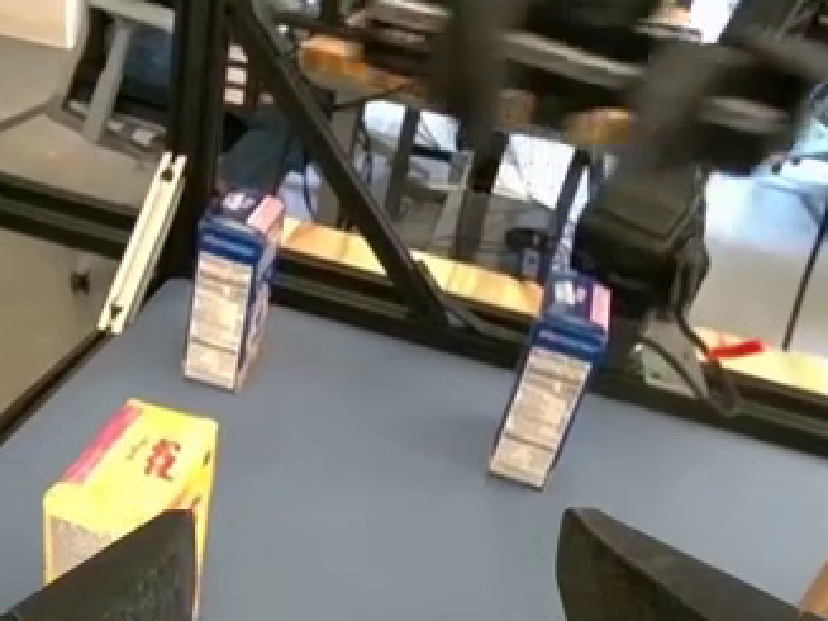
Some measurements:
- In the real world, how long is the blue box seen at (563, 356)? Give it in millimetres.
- 135 millimetres
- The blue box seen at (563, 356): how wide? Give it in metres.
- 0.039 metres
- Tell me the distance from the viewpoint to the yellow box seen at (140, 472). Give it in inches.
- 12.1 inches
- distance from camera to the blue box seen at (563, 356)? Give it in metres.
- 0.483 metres
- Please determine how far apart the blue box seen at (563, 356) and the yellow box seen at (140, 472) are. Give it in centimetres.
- 28.0 centimetres
